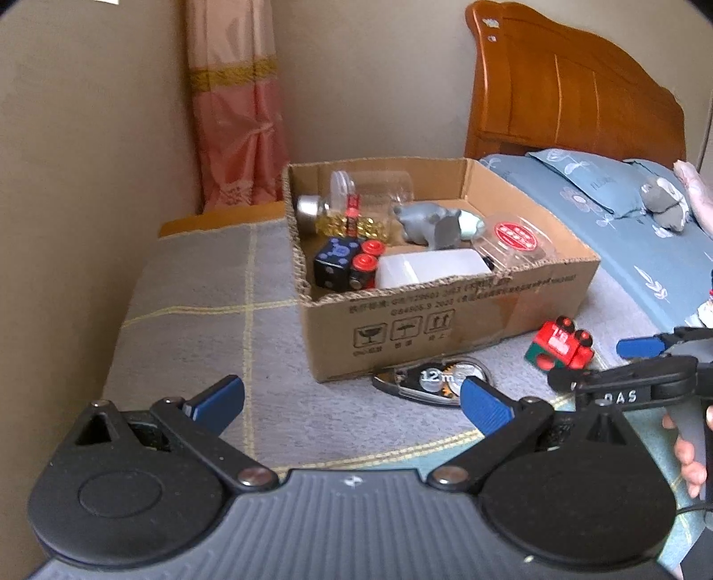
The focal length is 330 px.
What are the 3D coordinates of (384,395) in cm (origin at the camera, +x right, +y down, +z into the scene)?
(2.2, 6.7, 22.4)

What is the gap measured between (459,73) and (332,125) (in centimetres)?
52.5

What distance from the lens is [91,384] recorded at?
0.257 meters

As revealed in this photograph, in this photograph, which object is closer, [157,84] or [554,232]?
[554,232]

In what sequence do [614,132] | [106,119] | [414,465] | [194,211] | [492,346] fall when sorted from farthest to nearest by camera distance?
[614,132] > [194,211] > [106,119] > [492,346] > [414,465]

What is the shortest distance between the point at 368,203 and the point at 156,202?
0.421m

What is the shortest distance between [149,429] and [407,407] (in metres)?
0.172

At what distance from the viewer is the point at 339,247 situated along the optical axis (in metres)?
0.269

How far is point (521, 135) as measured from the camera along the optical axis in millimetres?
980

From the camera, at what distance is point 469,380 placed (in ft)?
0.409

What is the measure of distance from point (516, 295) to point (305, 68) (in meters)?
1.045

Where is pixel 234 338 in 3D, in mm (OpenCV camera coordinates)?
(-96, 32, 256)

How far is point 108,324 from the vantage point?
1.035 ft

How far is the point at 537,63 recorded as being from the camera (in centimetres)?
83.9

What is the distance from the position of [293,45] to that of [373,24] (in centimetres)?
27.7

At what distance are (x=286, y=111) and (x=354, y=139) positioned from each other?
0.269 metres

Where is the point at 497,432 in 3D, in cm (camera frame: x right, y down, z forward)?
(3.7, 3.4, 7.4)

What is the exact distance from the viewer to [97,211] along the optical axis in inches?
11.92

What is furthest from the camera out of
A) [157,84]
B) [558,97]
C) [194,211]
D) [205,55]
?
[558,97]

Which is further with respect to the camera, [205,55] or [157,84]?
[205,55]

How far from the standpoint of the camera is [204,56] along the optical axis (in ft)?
1.800

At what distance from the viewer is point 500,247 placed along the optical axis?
0.268 metres
